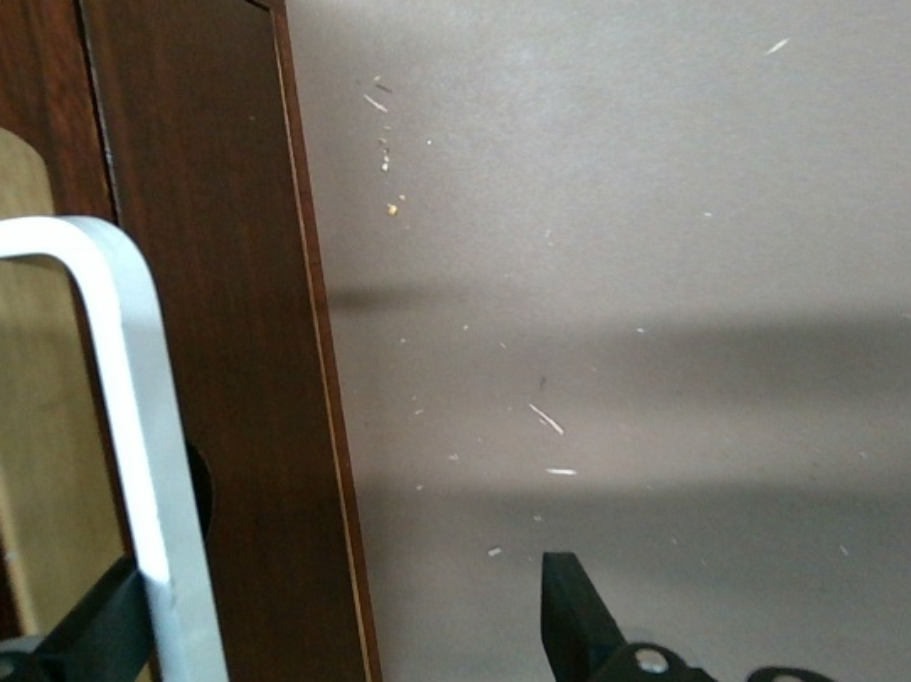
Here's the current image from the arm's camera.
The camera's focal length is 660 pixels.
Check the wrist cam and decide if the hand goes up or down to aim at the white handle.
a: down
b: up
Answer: b
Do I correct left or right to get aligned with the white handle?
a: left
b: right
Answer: a
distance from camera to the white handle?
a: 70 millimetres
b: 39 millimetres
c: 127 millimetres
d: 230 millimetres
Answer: c
